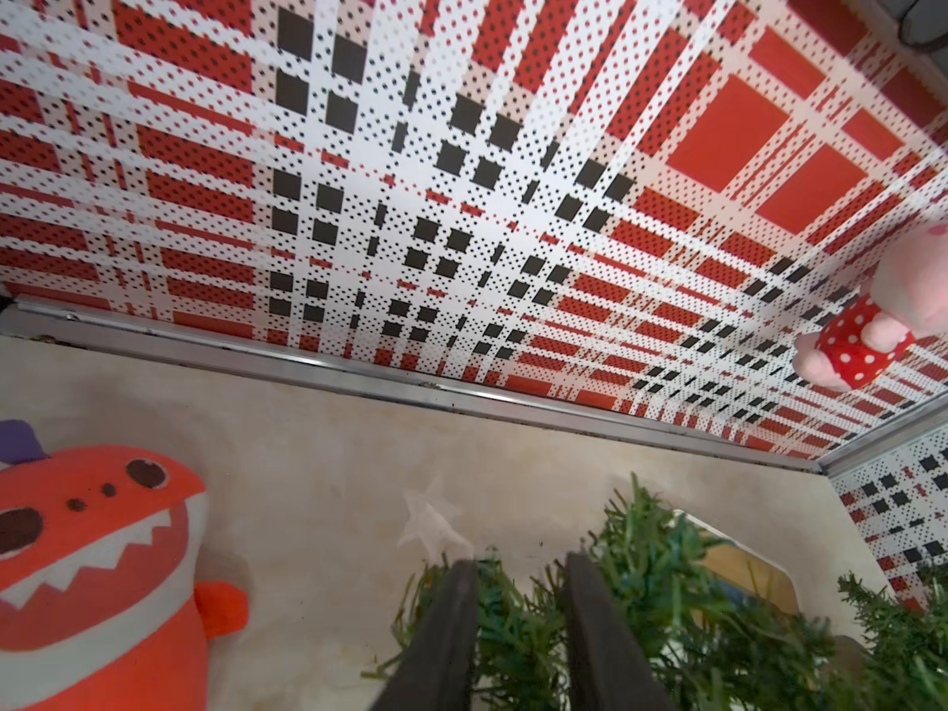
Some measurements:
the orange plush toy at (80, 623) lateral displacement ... left 21 cm
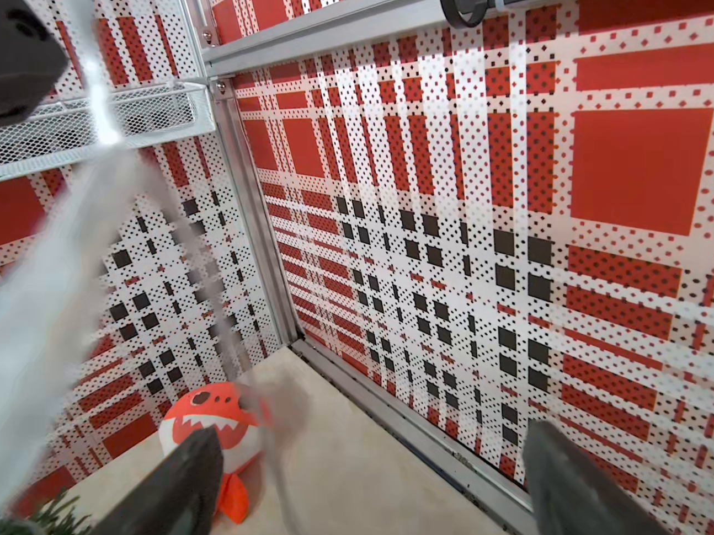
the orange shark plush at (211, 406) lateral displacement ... left 19 cm
